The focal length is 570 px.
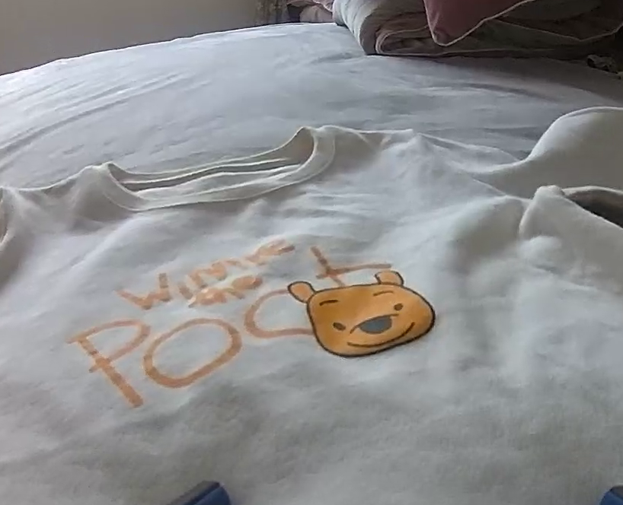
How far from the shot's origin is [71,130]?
20.77 inches

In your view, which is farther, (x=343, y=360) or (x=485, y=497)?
(x=343, y=360)

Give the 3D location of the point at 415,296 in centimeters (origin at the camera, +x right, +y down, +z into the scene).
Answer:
(3.8, 1.6, 20.8)

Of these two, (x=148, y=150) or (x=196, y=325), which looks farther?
(x=148, y=150)

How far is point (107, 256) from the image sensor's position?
265mm

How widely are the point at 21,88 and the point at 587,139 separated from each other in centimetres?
92.9

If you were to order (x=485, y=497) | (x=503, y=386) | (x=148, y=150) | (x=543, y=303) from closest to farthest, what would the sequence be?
1. (x=485, y=497)
2. (x=503, y=386)
3. (x=543, y=303)
4. (x=148, y=150)

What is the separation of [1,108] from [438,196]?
0.729 metres

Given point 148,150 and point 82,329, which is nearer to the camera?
point 82,329

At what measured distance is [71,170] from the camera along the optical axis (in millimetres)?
405

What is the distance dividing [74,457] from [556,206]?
22.1cm

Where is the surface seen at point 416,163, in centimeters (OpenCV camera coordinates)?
(6.0, -5.3, 32.8)

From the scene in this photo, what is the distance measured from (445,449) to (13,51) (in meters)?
2.444

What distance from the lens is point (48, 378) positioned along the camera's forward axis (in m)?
0.181

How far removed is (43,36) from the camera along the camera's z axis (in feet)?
6.637

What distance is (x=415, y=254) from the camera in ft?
0.788

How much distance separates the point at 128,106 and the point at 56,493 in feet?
1.714

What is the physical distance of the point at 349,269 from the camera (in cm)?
23.2

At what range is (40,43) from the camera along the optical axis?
6.664 ft

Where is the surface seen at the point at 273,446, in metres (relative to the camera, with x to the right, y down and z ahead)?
(-0.011, 0.051, 0.146)

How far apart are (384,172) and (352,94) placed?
0.795 ft

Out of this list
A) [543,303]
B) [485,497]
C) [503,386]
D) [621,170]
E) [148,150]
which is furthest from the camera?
[148,150]

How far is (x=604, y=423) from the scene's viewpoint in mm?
141
